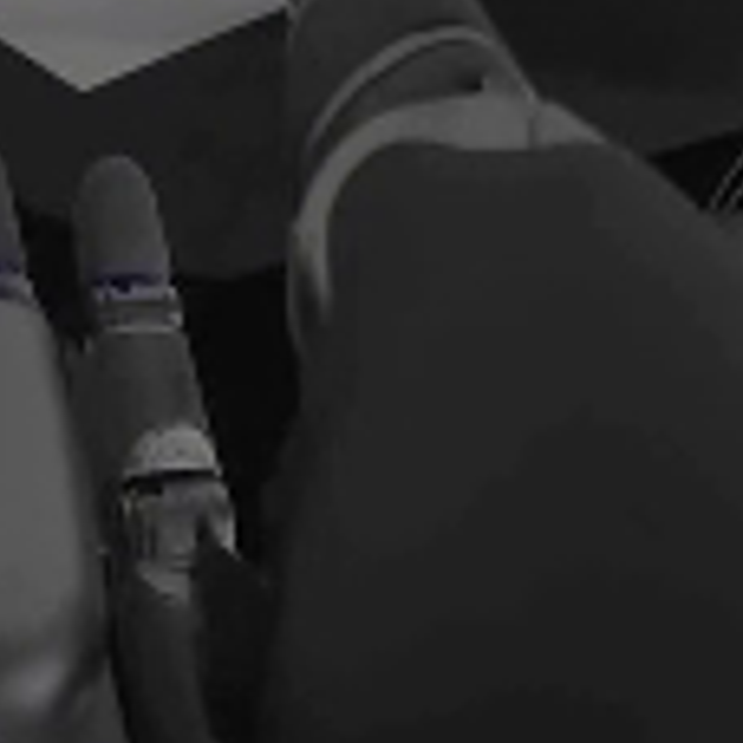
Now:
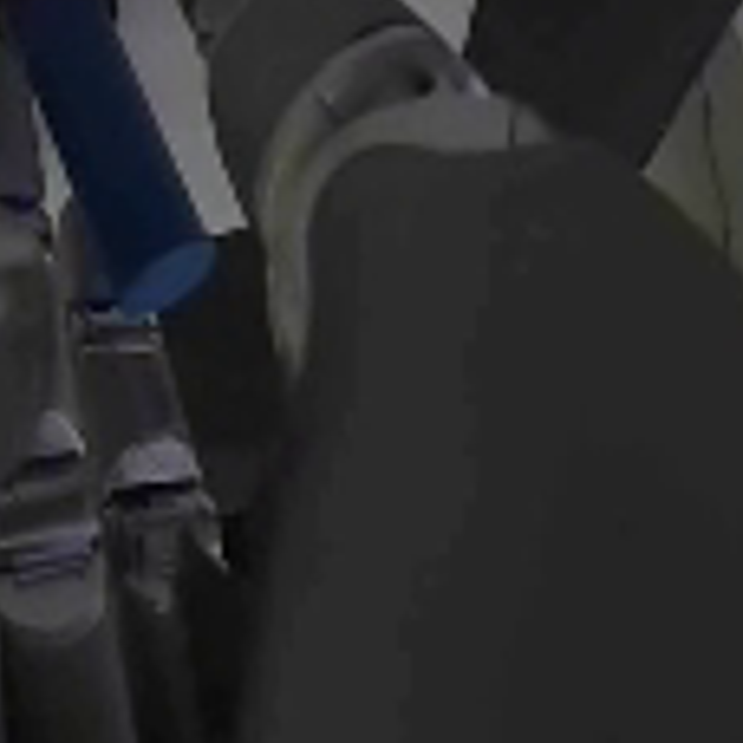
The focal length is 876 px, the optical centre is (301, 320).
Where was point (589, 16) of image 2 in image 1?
out of view
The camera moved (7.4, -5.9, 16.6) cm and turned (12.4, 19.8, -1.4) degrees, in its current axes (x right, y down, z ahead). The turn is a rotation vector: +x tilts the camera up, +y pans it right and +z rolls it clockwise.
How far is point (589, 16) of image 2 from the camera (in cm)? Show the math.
In image 1: out of view, so can't triangulate
Depth by eye ≈ 19.9 cm
